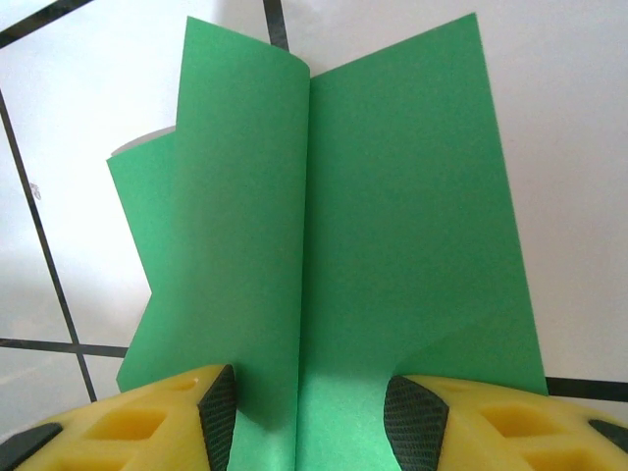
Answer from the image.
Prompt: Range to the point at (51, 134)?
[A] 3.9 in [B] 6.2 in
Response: A

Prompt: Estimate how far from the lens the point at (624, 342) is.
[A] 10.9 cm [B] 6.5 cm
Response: B

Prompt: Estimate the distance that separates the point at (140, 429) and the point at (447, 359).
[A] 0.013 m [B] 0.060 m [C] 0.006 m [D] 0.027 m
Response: B

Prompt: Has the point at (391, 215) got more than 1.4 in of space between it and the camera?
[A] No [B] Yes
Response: B

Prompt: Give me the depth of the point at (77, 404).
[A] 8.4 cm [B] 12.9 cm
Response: B

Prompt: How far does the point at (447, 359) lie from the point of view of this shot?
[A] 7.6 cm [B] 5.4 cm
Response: A

